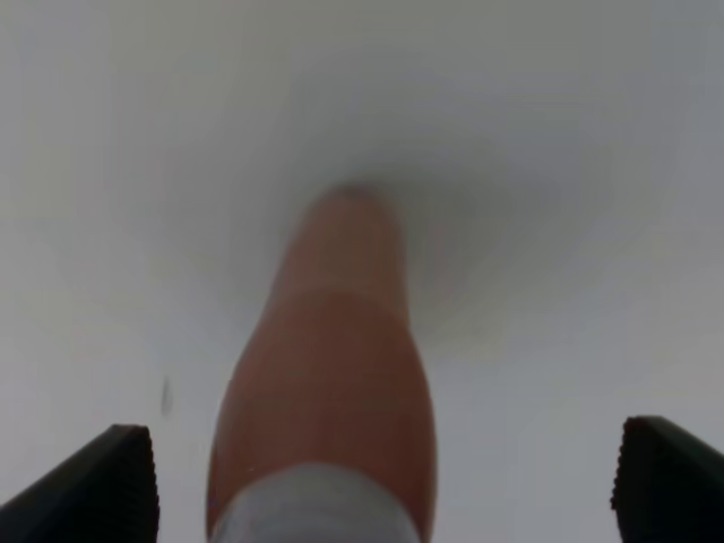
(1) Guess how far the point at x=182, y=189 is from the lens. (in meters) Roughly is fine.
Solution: 0.19
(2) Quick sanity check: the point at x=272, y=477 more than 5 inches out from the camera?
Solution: No.
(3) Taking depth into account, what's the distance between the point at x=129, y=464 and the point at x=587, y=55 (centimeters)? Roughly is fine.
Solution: 15
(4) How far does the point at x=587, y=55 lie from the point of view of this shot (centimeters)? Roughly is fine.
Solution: 18
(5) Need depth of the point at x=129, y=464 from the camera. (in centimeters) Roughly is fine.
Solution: 10
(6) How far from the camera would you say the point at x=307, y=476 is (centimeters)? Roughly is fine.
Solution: 9
